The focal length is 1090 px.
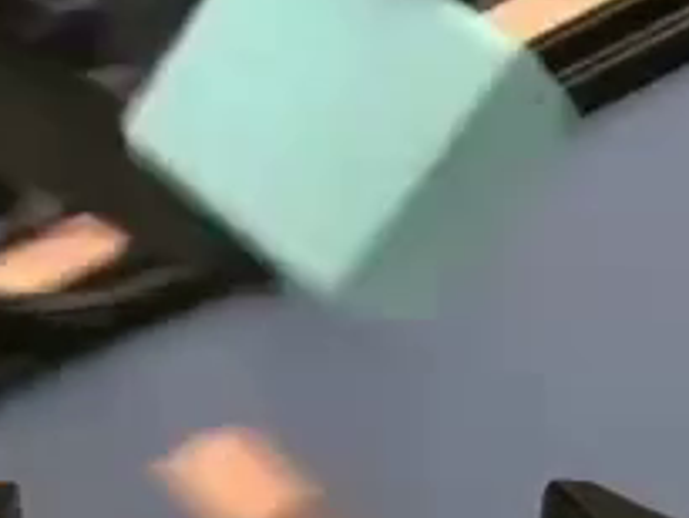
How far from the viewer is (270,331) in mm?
510

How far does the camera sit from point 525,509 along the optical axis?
37.2 cm

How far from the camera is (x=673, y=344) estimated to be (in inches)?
16.30

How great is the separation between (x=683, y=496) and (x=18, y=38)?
0.868ft

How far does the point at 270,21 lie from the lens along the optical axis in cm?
11.8

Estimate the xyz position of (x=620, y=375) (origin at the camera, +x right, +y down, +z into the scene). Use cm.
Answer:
(9.7, 4.3, 41.0)

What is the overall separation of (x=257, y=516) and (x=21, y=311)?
215 mm

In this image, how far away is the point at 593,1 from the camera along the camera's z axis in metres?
0.638

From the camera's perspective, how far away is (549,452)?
39.0 centimetres

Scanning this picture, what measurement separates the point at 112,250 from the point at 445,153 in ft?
1.728

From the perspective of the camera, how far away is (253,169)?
0.118 meters

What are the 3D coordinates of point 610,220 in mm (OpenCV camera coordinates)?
(110, -15, 489)

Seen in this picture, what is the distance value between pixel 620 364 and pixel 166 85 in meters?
0.319

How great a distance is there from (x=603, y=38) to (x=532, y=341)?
223 mm

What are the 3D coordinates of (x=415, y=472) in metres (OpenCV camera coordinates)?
(0.024, 0.079, 0.403)

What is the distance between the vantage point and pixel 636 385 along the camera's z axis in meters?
0.403

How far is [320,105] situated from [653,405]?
30.4 cm

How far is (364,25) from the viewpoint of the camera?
0.114 meters
